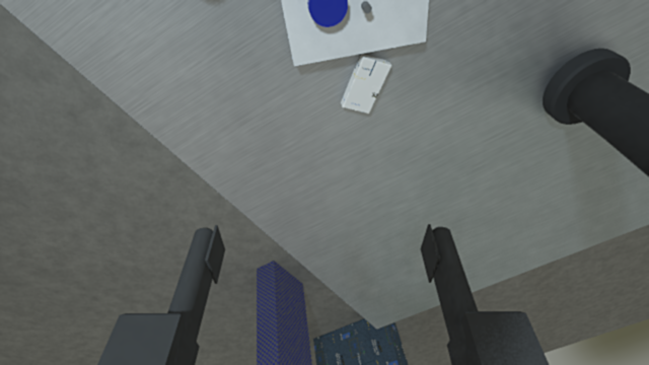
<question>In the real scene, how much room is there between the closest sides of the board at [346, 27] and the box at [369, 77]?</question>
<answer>0.6 centimetres</answer>
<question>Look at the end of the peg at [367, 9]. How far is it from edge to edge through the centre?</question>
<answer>0.8 centimetres</answer>
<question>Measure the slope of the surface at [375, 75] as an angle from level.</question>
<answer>0°</answer>
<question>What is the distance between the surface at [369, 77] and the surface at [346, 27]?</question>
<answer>6.0 centimetres</answer>
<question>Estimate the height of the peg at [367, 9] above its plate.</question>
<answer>1.1 centimetres</answer>
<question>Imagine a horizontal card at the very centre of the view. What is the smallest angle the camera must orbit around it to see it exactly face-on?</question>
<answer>43°</answer>
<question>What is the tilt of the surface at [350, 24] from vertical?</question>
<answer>90°</answer>
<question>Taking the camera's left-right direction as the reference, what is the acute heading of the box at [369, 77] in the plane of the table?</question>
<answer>71°</answer>
